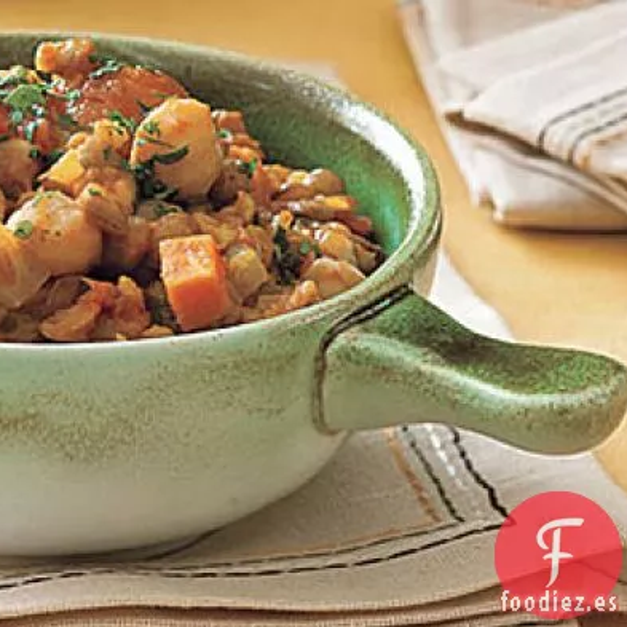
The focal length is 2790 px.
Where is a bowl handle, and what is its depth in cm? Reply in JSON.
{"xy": [468, 380], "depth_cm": 48.1}
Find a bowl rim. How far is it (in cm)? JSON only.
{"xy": [257, 329], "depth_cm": 49.0}
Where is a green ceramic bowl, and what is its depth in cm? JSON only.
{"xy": [88, 401], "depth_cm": 48.6}
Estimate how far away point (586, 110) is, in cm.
72.0
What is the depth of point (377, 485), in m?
0.556
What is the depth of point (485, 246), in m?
0.697
